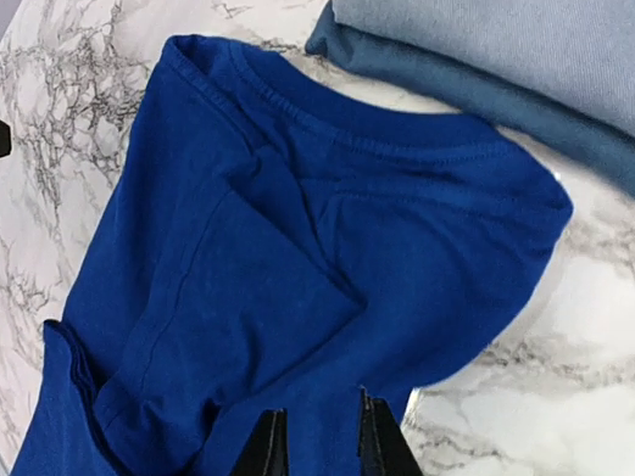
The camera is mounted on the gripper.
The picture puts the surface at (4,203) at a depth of 34.6 centimeters.
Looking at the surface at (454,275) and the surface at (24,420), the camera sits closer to the surface at (454,275).
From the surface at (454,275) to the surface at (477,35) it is 9.3 centimeters.
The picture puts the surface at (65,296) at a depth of 28.1 centimeters.
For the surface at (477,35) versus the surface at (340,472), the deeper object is the surface at (340,472).
